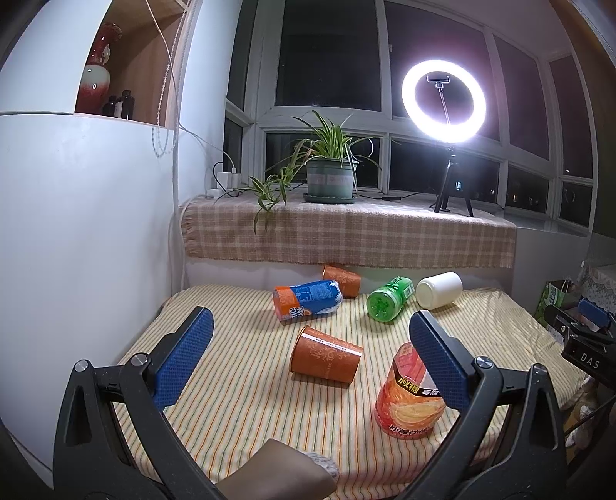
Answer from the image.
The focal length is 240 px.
> The point at <218, 69> is less than 90 centimetres from camera, true?
yes
> Measure the straight-line distance from the point at <153, 357> to the point at <479, 337>. Tell me briefly.
~49.0 centimetres
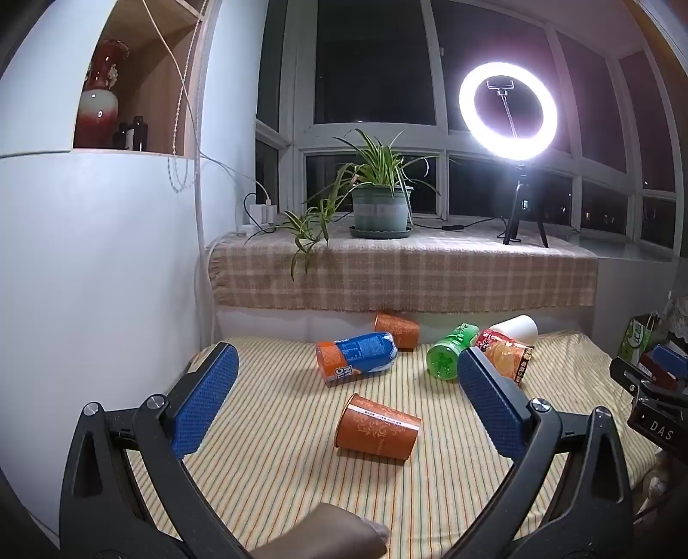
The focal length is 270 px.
> The point at <339, 253> is less than 28 centimetres from camera, true?
no
> Measure the straight-line distance from the point at <526, 216> to the point at <339, 253>. Tell me briefly.
~119.6 centimetres
